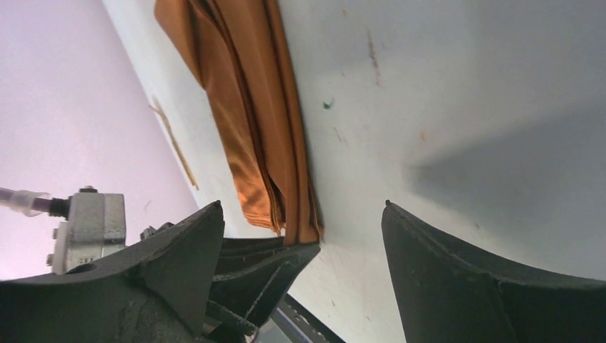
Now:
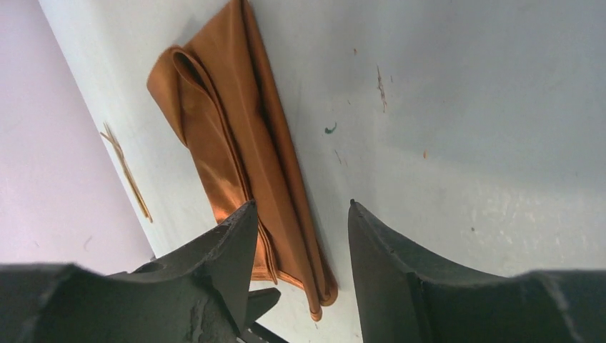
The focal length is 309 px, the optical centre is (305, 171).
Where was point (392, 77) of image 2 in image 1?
[384, 42]
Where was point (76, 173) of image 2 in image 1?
[134, 143]
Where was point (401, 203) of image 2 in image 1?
[400, 189]
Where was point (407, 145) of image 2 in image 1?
[404, 124]
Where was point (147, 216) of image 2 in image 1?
[194, 184]
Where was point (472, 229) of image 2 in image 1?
[477, 226]
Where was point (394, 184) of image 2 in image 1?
[392, 167]
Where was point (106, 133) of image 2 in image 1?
[155, 106]
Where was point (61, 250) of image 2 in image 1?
[125, 212]
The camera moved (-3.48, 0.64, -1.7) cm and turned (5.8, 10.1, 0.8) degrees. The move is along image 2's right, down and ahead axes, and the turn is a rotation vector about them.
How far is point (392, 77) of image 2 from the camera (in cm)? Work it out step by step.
Same point in image 1: (384, 42)
Lens distortion: small
Corrected for the turn = (384, 42) rotated by (-5.8, -10.1, -0.8) degrees = (325, 80)
Parallax in x = 325 - 392 = -67 px
Pixels from centre = 325 - 305 = 20 px
Depth = (focal length * move right - pixels from centre * move ahead) / parallax = (309 * (-3.48) - 20 * (-1.7)) / (-67) = (-1075.32 - (-34)) / (-67) = -1041.32 / (-67) = 15.5 cm
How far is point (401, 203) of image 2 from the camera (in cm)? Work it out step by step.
Same point in image 1: (400, 189)
Lens distortion: small
Corrected for the turn = (400, 189) rotated by (-5.8, -10.1, -0.8) degrees = (344, 219)
Parallax in x = 344 - 401 = -57 px
Pixels from centre = 344 - 305 = 39 px
Depth = (focal length * move right - pixels from centre * move ahead) / parallax = (309 * (-3.48) - 39 * (-1.7)) / (-57) = (-1075.32 - (-66.3)) / (-57) = -1009.02 / (-57) = 17.7 cm
